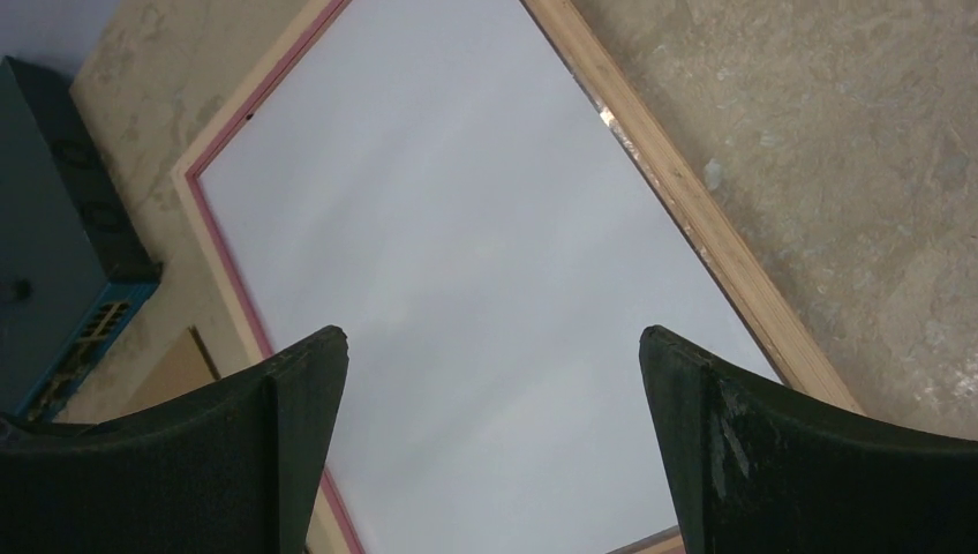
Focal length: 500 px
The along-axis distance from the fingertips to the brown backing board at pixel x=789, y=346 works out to 0.04 meters.
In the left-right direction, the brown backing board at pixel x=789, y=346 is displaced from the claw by 0.14 meters to the right.
